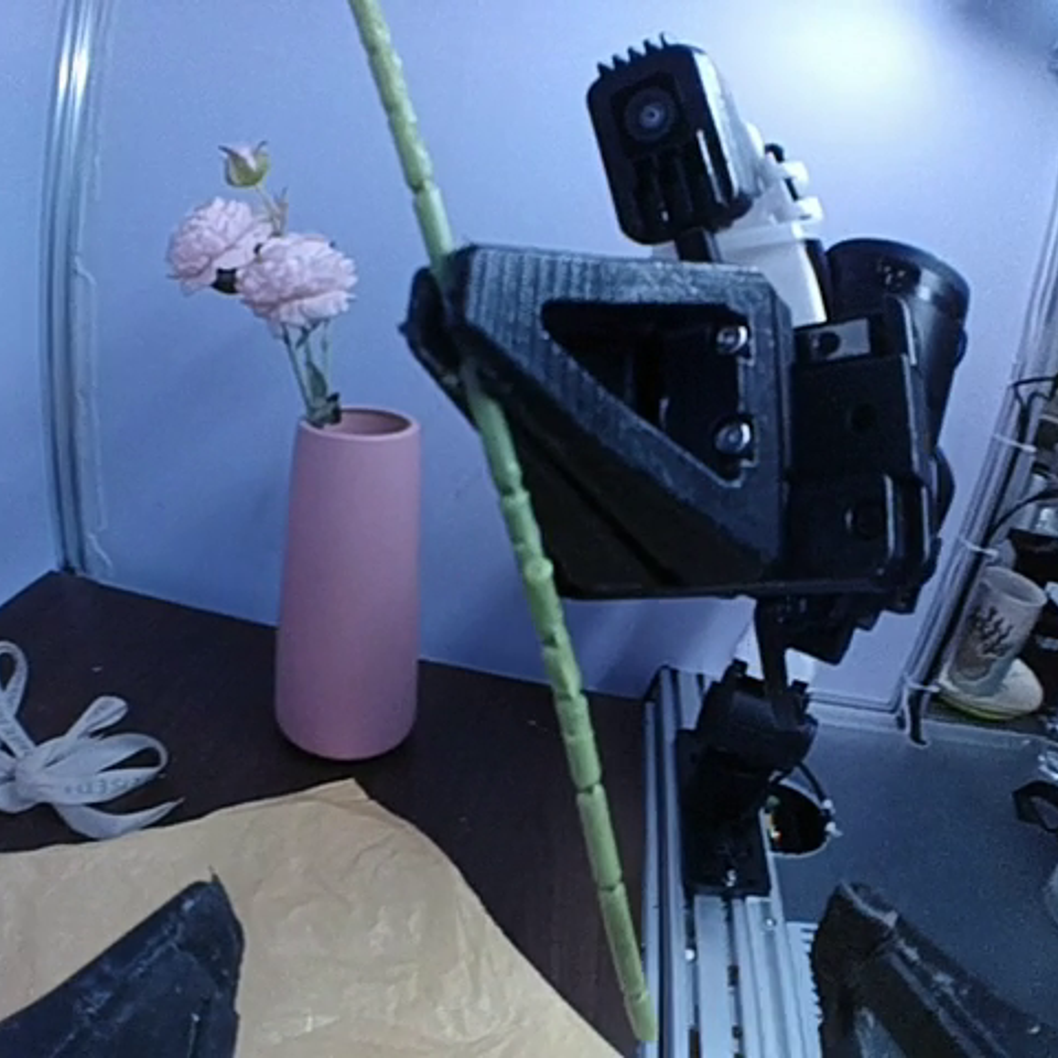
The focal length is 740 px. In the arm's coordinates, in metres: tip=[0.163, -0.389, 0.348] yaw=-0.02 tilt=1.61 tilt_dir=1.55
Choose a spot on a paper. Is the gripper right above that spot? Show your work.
Paper: pixel (375, 953)
Going straight down, the gripper lands: below the picture
Gap right in the picture ~ -0.049 m
Gap up in the picture ~ 0.214 m
Picture right, in the arm's axes = (cos(yaw), sin(yaw)) = (cos(-0.02), sin(-0.02)) = (1.000, -0.020)
Picture up, in the arm's axes = (-sin(yaw), cos(yaw)) = (0.020, 1.000)
Move = gap right * picture right + gap up * picture up = -0.049 * (1.000, -0.020) + 0.214 * (0.020, 1.000) = (-0.045, 0.215) m
Goal = tip + move = (0.163, -0.389) + (-0.045, 0.215) = (0.118, -0.174) m
Distance to move = sqrt((-0.045)**2 + 0.215**2) = 0.220 m
Lined up (within 0.02 m)? 0.220 >= 0.02, so no
